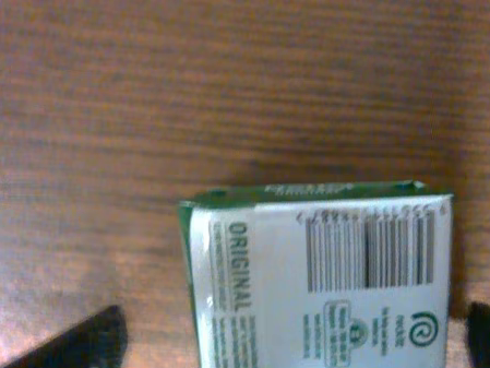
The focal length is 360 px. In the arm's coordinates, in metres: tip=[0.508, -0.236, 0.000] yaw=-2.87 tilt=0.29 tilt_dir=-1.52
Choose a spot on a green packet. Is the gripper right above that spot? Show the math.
Green packet: at (318, 258)
Spot straight below the gripper: (286, 325)
Error right in the picture ≈ 0.004 m
Error up in the picture ≈ 0.027 m
Picture right, in the arm's axes = (cos(yaw), sin(yaw)) = (cos(-2.87), sin(-2.87)) = (-0.963, -0.268)
Picture up, in the arm's axes = (-sin(yaw), cos(yaw)) = (0.268, -0.963)
Move = error right · picture right + error up · picture up = 0.004 · (-0.963, -0.268) + 0.027 · (0.268, -0.963) = (0.003, -0.027) m
Target = tip + move = (0.508, -0.236) + (0.003, -0.027) = (0.511, -0.263) m
Length of the move = √(0.003² + (-0.027)²) = 0.027 m
Lined up (within 0.02 m)? 0.027 ≥ 0.02, so no
